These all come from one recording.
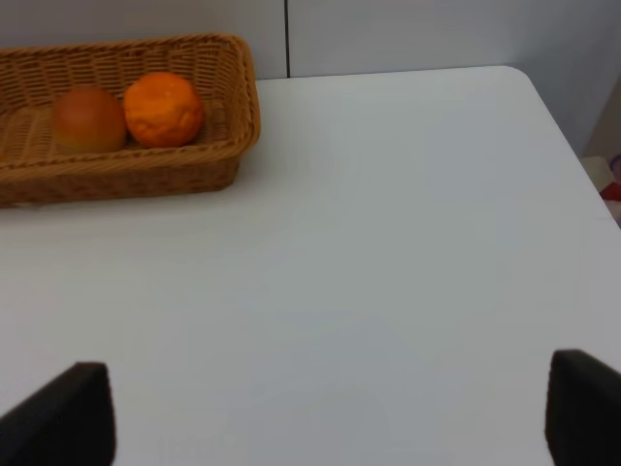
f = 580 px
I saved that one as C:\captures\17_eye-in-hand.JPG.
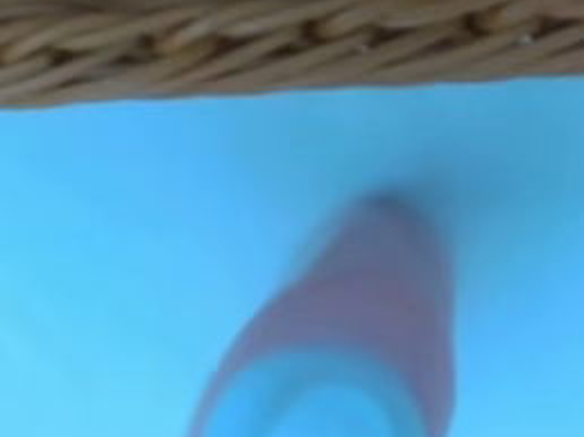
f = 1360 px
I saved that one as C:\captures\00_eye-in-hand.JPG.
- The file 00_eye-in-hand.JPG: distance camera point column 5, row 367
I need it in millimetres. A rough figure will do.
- 288 mm
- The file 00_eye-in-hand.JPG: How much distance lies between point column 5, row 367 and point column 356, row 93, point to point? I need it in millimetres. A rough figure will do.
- 94 mm
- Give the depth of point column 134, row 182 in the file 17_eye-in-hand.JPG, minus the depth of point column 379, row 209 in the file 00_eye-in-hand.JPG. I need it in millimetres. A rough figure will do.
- 221 mm
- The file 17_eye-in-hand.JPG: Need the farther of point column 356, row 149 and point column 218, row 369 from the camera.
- point column 356, row 149
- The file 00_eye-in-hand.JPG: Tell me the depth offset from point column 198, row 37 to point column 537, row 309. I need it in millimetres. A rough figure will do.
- 74 mm
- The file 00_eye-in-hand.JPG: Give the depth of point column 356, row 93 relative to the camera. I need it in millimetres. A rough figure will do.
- 279 mm
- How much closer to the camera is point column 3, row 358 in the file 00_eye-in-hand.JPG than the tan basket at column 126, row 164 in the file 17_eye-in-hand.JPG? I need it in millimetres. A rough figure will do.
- 177 mm
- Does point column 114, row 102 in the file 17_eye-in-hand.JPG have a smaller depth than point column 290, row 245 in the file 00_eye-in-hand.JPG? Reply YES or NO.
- NO
